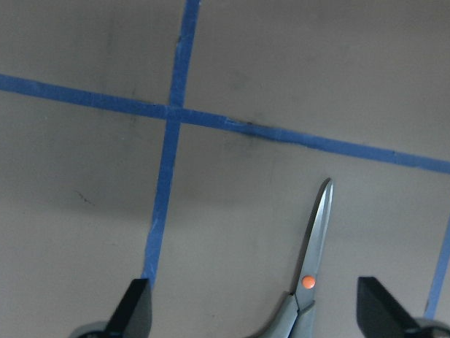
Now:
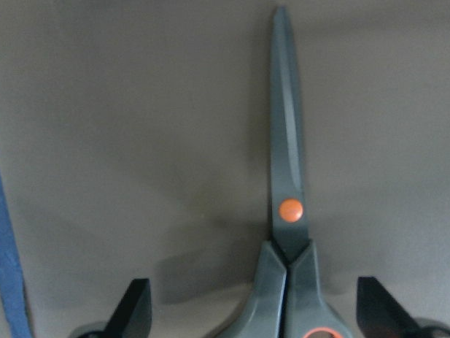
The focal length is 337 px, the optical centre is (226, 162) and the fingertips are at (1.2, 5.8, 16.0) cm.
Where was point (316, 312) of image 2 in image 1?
out of view
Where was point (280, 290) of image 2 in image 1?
[290, 324]
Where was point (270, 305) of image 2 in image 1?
[283, 330]
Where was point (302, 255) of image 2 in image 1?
[308, 309]
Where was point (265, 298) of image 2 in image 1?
[281, 326]
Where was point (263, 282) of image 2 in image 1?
[283, 317]
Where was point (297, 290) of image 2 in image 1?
[300, 327]
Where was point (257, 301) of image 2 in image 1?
[276, 326]
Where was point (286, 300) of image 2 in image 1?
[292, 331]
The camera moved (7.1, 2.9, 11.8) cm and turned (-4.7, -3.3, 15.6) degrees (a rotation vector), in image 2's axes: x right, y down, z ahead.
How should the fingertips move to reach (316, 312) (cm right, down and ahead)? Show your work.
Match in image 1: out of view, so can't triangulate
Depth ≈ 14.8 cm
Right of the camera = (x - centre x) × depth / focal length = (316 - 226) × 14.8 / 337 = 4.0 cm
Down from the camera = (y - centre y) × depth / focal length = (312 - 162) × 14.8 / 337 = 6.6 cm
Offset = (right, down, depth) - fingertips = (4.0, 6.6, 14.8) - (1.2, 5.8, 16.0) = (2.8, 0.8, -1.2) cm
Between the fingers? maybe
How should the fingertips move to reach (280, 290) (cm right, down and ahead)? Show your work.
Match in image 1: (290, 324)
Lens distortion: small
Corrected for the turn = (290, 324) rotated by (4.7, 3.3, -15.6) degrees = (345, 269)
Shift in x = 345 - 280 = 65 px
Pixels from centre = 345 - 226 = 119 px
Depth = (focal length × move right - pixels from centre × move ahead) / shift = (337 × 7.1 - 119 × 11.8) / 65 = (2392.7 - 1404.2) / 65 = 988.5 / 65 = 15.2 cm
Right of the camera = (x - centre x) × depth / focal length = (280 - 226) × 15.2 / 337 = 2.4 cm
Down from the camera = (y - centre y) × depth / focal length = (290 - 162) × 15.2 / 337 = 5.8 cm
Offset = (right, down, depth) - fingertips = (2.4, 5.8, 15.2) - (1.2, 5.8, 16.0) = (1.2, 0.0, -0.8) cm
Between the fingers? yes
